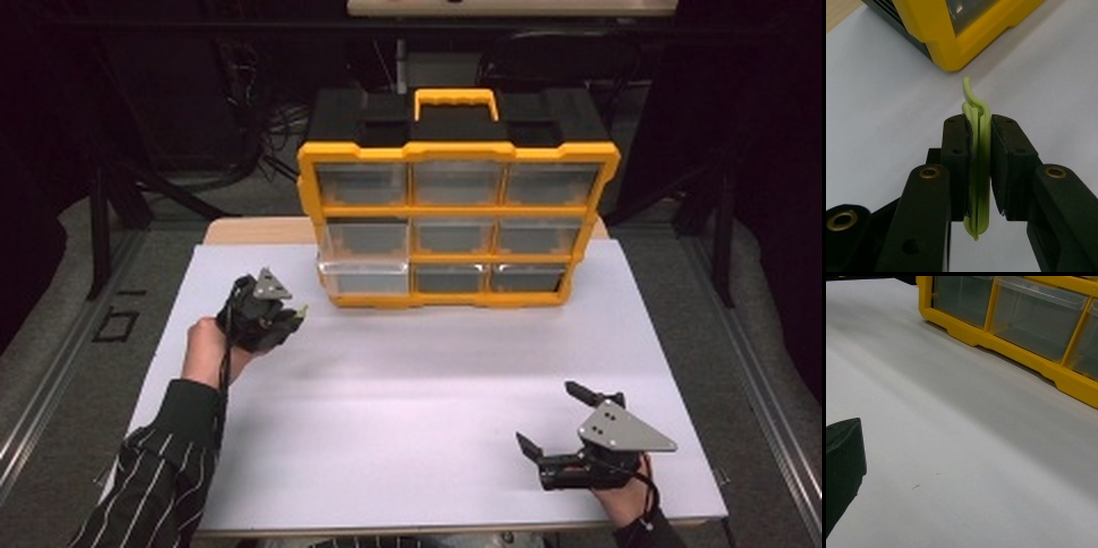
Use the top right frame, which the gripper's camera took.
The surface at (x=1075, y=183) and the thin light-green clip at pixel (x=977, y=164) sit about 4 cm from each other.
The surface at (x=837, y=20) and the surface at (x=1036, y=93) sit about 26 cm from each other.
The surface at (x=837, y=62) and the surface at (x=836, y=154) sit about 10 cm from each other.
